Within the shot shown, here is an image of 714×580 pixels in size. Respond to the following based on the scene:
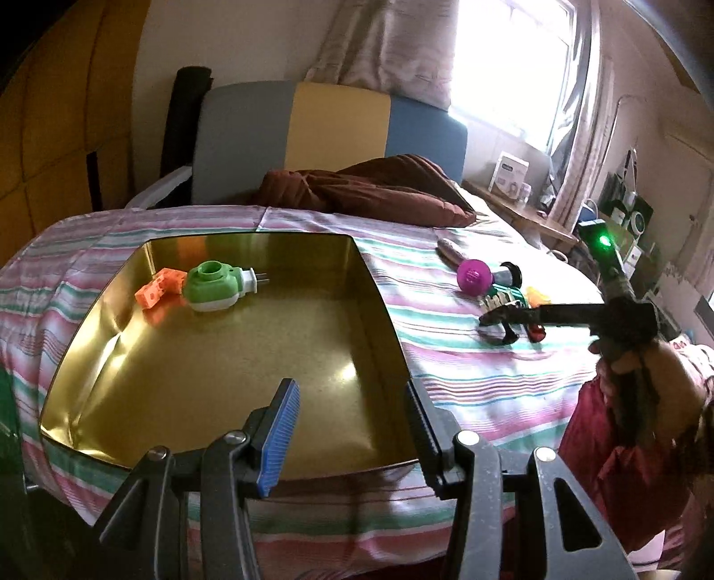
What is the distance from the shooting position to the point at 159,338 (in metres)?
0.22

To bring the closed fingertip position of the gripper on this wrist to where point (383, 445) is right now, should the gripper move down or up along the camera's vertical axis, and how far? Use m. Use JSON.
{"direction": "down", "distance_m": 0.067}

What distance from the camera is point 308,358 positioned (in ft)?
0.80

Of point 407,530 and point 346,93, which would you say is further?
point 346,93

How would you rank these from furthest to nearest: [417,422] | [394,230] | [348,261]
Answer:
1. [394,230]
2. [348,261]
3. [417,422]

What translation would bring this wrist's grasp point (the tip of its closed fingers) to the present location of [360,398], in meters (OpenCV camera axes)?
(0.007, 0.037, 0.091)

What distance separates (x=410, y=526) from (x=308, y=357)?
6.62 inches

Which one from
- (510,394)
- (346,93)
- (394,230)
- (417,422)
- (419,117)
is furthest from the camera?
(419,117)

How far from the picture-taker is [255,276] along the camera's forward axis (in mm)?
279

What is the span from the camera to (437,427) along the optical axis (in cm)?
8.1

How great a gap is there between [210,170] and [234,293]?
0.90 metres

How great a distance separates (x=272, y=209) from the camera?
1.647 feet

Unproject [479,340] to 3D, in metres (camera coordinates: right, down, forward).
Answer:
(0.158, 0.035, 0.314)

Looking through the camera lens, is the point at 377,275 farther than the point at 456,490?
Yes

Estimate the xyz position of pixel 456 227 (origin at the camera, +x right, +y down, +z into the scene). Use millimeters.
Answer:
(242, -194, 584)

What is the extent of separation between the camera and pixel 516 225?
3.207ft

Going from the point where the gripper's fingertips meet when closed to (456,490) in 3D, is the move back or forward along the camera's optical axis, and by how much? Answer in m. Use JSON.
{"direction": "back", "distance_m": 0.068}

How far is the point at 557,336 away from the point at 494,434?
0.911 ft

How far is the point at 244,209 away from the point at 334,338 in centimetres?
37.1

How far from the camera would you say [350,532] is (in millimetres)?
140

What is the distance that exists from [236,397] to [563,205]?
76.04 inches

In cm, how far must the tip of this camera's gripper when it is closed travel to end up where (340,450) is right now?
8.6

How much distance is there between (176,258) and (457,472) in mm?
362

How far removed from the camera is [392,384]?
20.7cm

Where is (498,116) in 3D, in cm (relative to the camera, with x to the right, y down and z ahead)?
(85.1, -113.1, 111.9)

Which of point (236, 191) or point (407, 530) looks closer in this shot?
point (407, 530)

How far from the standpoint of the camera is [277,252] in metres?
0.33
